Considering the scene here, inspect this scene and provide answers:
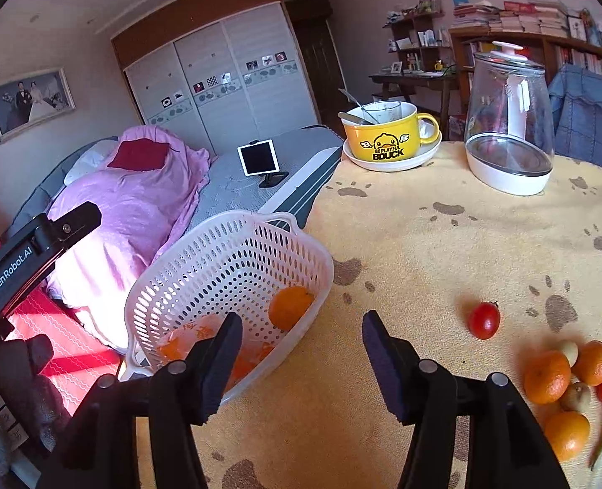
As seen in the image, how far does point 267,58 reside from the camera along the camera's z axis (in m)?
2.728

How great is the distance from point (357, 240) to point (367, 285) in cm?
6.4

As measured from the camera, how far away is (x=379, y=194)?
348 mm

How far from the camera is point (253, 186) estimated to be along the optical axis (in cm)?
138.9

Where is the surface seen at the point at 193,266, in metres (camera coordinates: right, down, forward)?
(-0.115, 0.023, 0.259)

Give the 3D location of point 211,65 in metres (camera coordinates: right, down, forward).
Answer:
(-1.191, -2.388, 2.685)

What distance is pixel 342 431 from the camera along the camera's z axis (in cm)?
14.6

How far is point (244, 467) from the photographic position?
0.441ft

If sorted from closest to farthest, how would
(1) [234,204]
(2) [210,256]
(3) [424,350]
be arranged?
(3) [424,350], (2) [210,256], (1) [234,204]

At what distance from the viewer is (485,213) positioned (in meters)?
0.255

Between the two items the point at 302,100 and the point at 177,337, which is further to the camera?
the point at 302,100

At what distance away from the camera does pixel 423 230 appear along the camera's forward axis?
26.3cm

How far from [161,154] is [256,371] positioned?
196.3cm

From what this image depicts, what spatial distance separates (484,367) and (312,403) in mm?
138

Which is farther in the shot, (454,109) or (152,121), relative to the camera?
(152,121)

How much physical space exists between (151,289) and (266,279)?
123 millimetres

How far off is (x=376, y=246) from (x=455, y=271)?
0.089 metres

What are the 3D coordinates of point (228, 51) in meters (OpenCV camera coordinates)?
(-0.951, -2.545, 2.600)

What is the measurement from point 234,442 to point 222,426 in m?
0.019

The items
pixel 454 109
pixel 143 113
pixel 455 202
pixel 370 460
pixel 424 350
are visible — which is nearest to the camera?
pixel 370 460

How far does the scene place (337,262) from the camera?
27.4 cm

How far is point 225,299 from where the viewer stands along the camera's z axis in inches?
10.62
